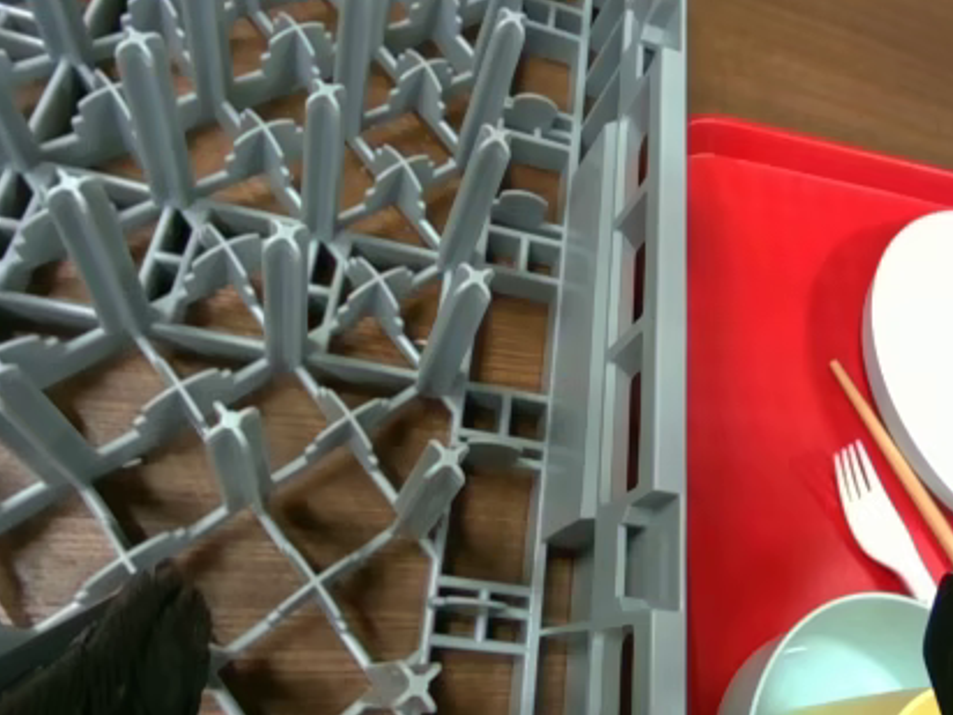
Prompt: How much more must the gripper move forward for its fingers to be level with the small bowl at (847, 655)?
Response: 0.131 m or so.

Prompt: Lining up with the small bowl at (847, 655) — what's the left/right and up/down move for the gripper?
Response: 0.106 m to the right and 0.156 m down, roughly.

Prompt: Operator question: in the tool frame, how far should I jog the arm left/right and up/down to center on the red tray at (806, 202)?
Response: To line the gripper up with the red tray at (806, 202) in its own frame, it should move 0.125 m to the right and 0.033 m down.

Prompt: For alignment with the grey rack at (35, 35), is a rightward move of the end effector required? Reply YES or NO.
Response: NO

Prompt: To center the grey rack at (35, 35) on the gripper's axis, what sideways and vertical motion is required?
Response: The alignment correction needed for the grey rack at (35, 35) in the gripper's own frame is 0.205 m to the left and 0.054 m up.

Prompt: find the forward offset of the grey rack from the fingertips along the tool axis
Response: 0.238 m along the approach axis.

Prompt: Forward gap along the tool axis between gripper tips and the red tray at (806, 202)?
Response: 0.316 m ahead.

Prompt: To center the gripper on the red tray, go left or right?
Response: Right, I think.

